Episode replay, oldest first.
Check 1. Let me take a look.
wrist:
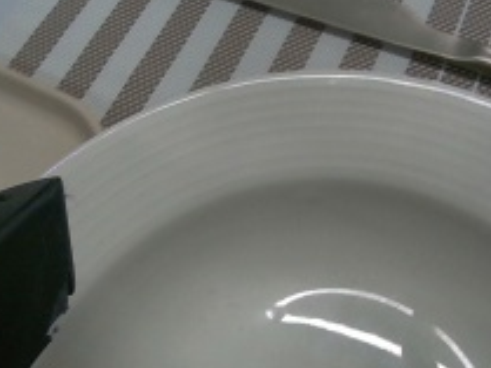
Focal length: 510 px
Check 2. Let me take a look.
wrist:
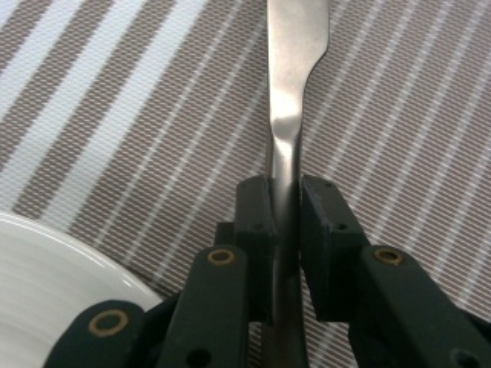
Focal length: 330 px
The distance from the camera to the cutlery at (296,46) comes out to 100 mm.
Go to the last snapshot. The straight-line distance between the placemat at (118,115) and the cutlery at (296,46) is 73 mm.
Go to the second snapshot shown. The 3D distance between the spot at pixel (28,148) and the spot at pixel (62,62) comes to 36 mm.
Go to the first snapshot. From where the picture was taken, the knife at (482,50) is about 180 mm away.
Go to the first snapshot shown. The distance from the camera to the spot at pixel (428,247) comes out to 139 mm.
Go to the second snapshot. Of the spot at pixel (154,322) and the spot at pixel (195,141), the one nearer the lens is the spot at pixel (154,322).
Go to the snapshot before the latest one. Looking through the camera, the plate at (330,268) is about 146 mm away.
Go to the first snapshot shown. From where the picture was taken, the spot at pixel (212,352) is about 143 mm away.
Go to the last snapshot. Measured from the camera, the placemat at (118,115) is 129 mm away.
